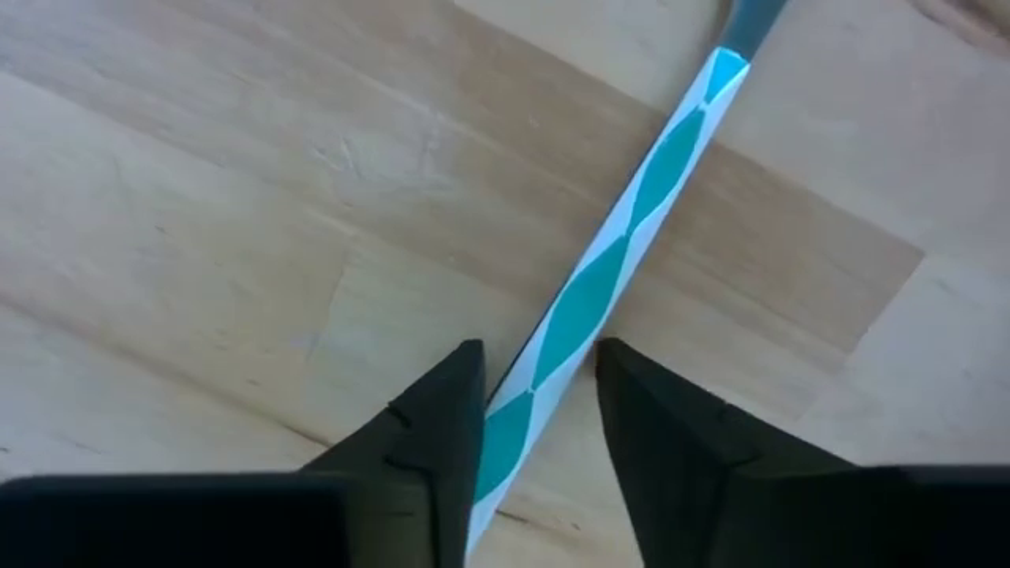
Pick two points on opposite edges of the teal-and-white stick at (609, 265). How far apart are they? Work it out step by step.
Real size ≈ 1.0 cm
Edges: (585, 251), (631, 277)
Size in pixels = √((631 − 585)² + (277 − 251)²) = 53 px
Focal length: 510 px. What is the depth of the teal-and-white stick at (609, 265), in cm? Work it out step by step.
Distance from the camera = focal length × real size ÷ size in pixels = 510 × 1.0 ÷ 53 = 9.6 cm
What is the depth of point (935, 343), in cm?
10.6
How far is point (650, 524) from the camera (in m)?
0.080
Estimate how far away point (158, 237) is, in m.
0.096
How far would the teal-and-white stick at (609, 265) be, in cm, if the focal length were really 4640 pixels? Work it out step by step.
Distance from the camera = focal length × real size ÷ size in pixels = 4640 × 1.0 ÷ 53 = 87.5 cm
